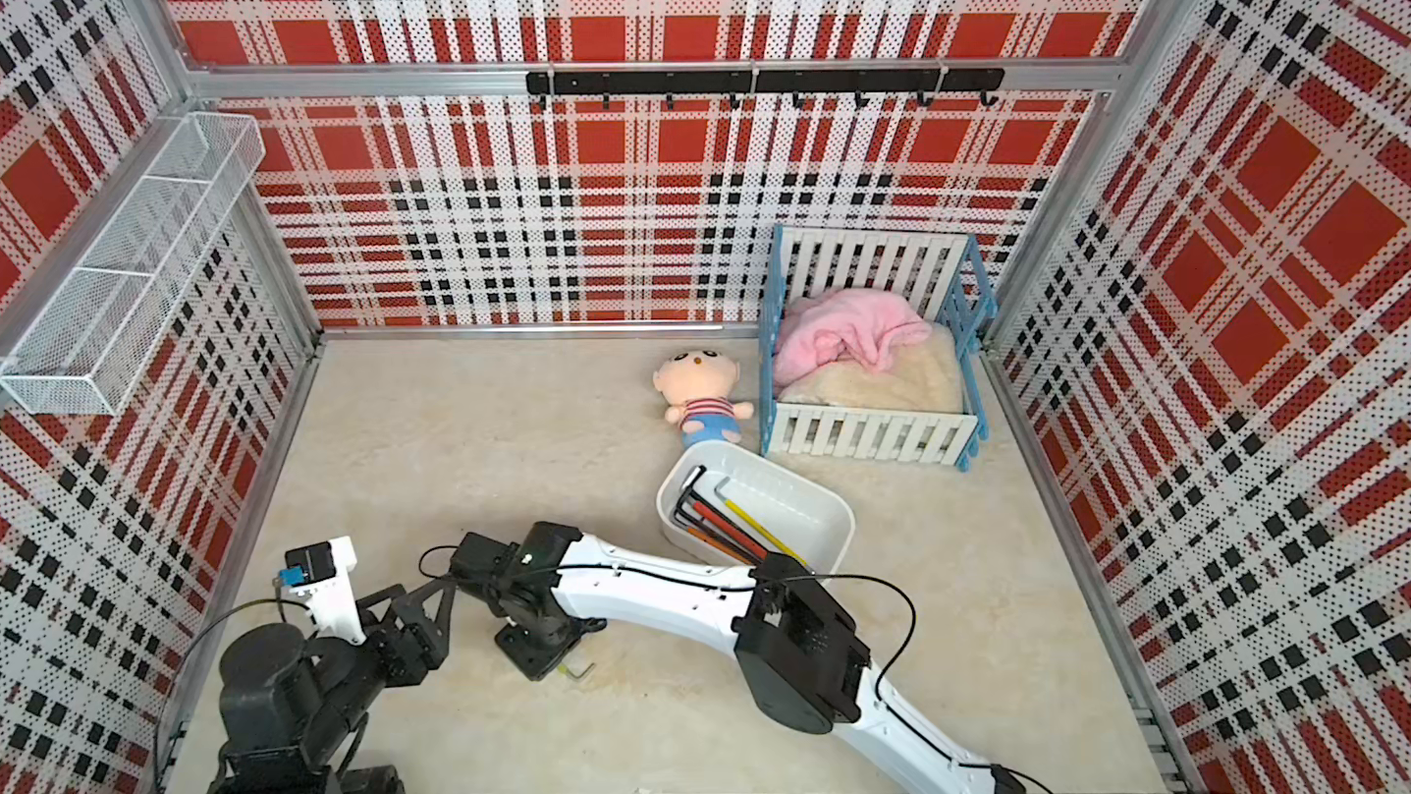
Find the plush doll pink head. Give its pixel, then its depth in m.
(699, 385), 1.061 m
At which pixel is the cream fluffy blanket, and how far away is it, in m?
(927, 377), 1.059 m
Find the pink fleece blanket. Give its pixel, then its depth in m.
(820, 324), 1.008 m
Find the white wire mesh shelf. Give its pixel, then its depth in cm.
(82, 354), 69.5 cm
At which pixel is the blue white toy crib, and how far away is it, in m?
(871, 341), 1.015 m
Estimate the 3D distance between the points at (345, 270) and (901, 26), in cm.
90.0
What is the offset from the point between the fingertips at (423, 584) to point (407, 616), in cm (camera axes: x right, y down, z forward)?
1.1, 0.5, -9.0
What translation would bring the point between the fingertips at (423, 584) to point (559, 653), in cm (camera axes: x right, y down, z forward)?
12.5, 10.0, 8.9
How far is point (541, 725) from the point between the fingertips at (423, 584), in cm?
25.6
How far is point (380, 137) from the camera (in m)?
0.996
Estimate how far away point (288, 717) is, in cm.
50.6
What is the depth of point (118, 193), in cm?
78.6
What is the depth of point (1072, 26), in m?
0.880
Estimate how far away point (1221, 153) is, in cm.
79.9
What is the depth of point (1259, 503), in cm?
75.4
